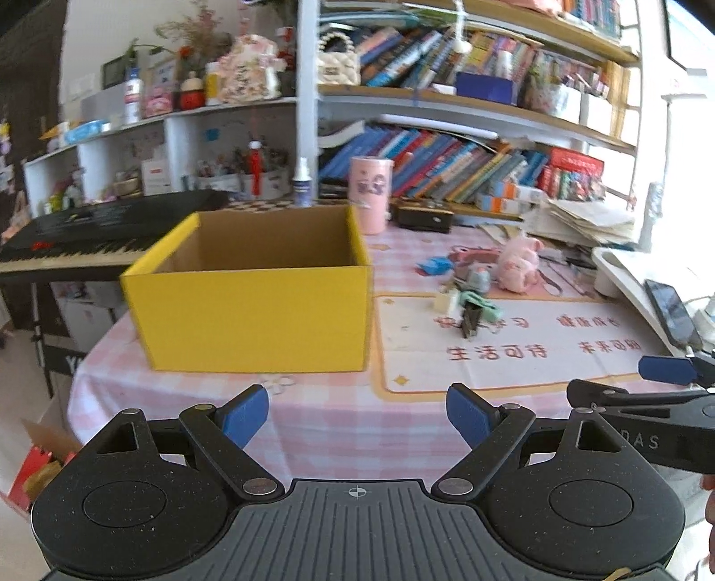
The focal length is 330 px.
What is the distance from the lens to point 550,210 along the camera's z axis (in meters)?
0.70

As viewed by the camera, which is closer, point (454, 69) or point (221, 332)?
point (221, 332)

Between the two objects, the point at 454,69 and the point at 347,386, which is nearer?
the point at 347,386

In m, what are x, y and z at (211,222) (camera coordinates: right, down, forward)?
(-0.209, -0.121, 0.429)

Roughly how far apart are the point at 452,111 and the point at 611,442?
876mm

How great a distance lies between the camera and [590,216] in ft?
1.98

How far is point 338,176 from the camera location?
78.9 cm

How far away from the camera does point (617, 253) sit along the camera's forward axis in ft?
1.57

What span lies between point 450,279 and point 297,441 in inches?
13.35

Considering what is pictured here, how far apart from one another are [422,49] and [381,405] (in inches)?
30.49

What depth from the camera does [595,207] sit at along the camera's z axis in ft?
2.19

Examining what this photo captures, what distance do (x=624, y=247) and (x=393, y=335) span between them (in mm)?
593

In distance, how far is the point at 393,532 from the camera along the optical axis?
48mm

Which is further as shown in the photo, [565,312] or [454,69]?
[454,69]

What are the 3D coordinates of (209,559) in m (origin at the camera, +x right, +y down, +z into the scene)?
(-0.024, 0.040, 0.038)

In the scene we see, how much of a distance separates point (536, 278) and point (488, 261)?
0.10m

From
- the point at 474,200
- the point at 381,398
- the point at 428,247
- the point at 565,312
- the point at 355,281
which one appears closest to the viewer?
the point at 355,281

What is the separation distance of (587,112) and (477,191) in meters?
0.39

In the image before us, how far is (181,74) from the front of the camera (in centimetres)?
71.8

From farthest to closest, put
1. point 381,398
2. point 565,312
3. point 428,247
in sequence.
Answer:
point 428,247
point 565,312
point 381,398

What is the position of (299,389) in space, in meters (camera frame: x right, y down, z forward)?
(-0.057, 0.076, 0.304)

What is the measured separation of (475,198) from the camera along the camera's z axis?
31.95 inches

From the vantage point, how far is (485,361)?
13.71 inches
